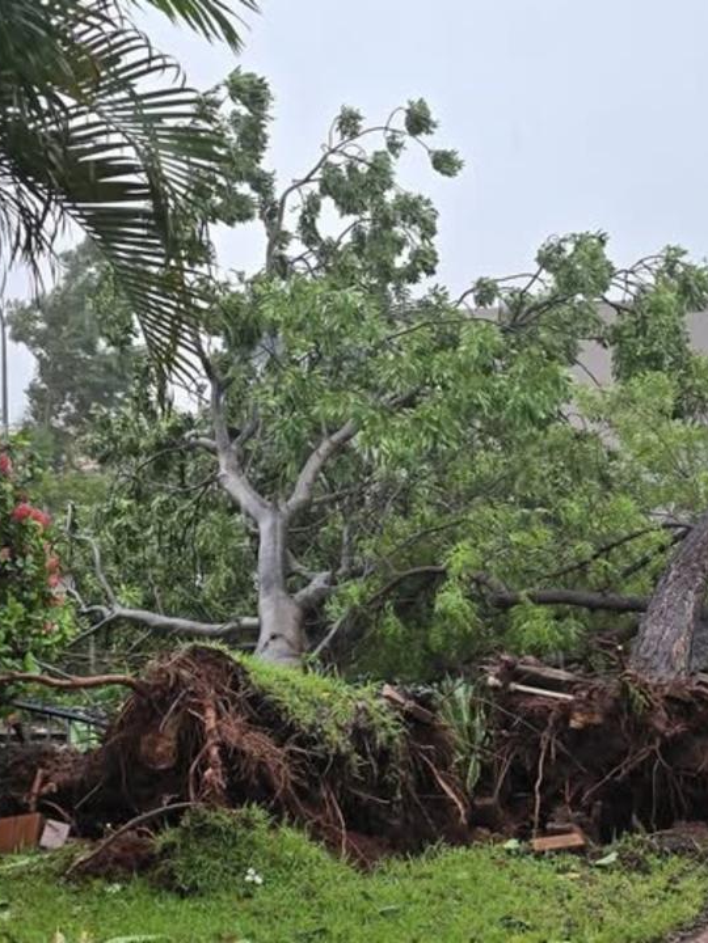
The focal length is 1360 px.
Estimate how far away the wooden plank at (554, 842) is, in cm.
570.3
